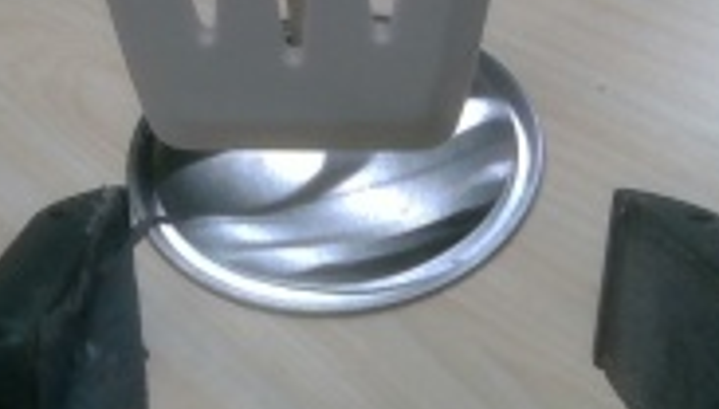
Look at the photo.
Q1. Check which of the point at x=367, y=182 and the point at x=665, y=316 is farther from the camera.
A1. point at x=367, y=182

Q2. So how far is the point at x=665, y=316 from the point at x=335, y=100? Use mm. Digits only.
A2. 93

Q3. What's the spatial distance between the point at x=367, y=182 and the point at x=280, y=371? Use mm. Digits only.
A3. 72

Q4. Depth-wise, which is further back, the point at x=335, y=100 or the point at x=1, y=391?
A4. point at x=335, y=100

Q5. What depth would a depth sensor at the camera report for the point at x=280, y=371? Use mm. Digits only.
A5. 254

